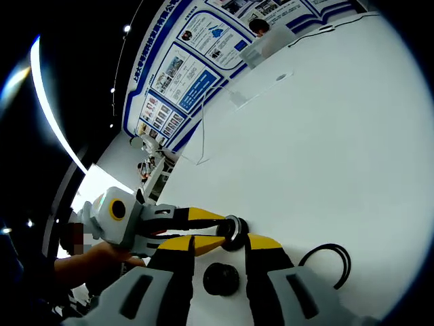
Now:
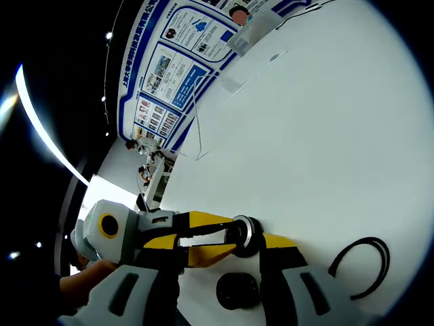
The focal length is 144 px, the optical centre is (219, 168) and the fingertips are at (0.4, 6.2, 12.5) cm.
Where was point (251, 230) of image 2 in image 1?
[238, 228]
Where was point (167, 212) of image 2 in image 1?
[169, 206]
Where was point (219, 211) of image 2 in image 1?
[213, 209]
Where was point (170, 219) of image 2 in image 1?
[172, 212]
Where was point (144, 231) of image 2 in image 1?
[146, 220]
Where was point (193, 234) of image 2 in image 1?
[190, 228]
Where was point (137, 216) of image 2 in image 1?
[142, 206]
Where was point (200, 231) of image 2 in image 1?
[196, 226]
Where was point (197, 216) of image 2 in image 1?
[195, 211]
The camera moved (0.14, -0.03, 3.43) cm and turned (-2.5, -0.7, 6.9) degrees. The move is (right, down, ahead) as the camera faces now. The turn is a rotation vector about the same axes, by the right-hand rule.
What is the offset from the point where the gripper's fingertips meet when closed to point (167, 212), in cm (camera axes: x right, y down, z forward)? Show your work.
Same point in image 1: (169, 206)
Lens distortion: small
Corrected for the turn = (169, 206) rotated by (2.5, 0.7, -6.9) degrees = (176, 205)
Disparity in x = 176 - 167 = 9 px, too small to triangulate
Estimated depth ≈ 16.0 cm
Right of the camera ≈ -6.4 cm
Down from the camera ≈ 5.3 cm
From the fingertips = (right, down, depth) - fingertips = (-6.4, 5.3, 16.0) - (0.4, 6.2, 12.5) = (-6.8, -0.9, 3.5) cm
Would closing now pinch that exact spot? no
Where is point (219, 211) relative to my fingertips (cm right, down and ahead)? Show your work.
Same point in image 1: (213, 209)
Lens distortion: small
Corrected for the turn = (213, 209) rotated by (2.5, 0.7, -6.9) degrees = (219, 203)
Disparity in y = 203 - 211 = -8 px, too small to triangulate
Estimated depth ≈ 20.9 cm
Right of the camera ≈ -0.1 cm
Down from the camera ≈ 6.5 cm
From the fingertips = (right, down, depth) - fingertips = (-0.1, 6.5, 20.9) - (0.4, 6.2, 12.5) = (-0.5, 0.3, 8.4) cm
Would closing now pinch that exact spot? no
